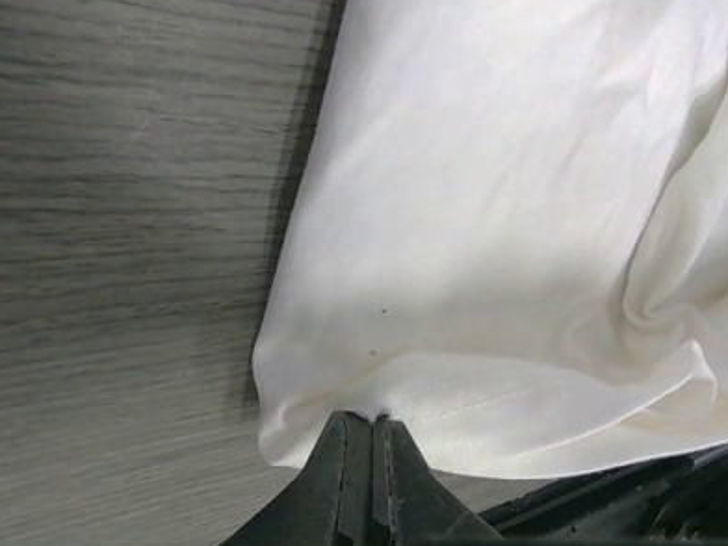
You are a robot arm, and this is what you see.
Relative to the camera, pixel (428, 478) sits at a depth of 4.0 in.
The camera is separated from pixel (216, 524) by 7.6 in.
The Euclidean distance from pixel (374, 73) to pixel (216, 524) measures 4.9 in.
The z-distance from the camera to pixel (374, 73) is 5.7 in.
